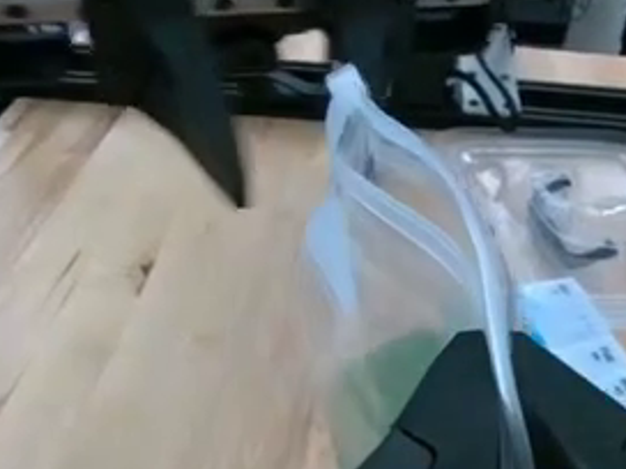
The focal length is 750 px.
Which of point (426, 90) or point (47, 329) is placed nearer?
point (47, 329)

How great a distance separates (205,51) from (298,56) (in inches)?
20.68

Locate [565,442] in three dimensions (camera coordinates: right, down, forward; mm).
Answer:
(24, 20, 69)

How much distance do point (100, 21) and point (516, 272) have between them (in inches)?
13.80

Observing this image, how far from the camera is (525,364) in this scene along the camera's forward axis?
0.090 metres

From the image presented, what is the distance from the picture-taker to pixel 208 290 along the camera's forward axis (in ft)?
1.658

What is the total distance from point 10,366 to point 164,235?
0.139 m

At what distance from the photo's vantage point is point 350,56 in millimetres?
244

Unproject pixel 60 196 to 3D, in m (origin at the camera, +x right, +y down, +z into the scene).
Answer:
(-0.185, -0.028, 0.592)

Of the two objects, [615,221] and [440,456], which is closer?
[440,456]

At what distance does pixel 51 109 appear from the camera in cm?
69.5

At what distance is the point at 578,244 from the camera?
51.6 centimetres

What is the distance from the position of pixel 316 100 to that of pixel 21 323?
0.308 m

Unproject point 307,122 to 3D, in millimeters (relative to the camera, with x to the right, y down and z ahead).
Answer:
(-3, -99, 673)

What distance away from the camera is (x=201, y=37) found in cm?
22.1

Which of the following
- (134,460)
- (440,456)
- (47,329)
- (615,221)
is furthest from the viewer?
(615,221)

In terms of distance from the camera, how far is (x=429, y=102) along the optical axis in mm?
660

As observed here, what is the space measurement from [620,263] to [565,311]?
106 mm

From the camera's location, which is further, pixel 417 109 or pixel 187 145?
pixel 417 109

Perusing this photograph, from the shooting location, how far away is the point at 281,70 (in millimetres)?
699

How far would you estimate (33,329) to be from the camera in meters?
0.481

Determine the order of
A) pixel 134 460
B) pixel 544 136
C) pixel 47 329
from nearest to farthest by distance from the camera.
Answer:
pixel 134 460 → pixel 47 329 → pixel 544 136

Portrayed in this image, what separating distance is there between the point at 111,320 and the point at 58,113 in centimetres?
27.4
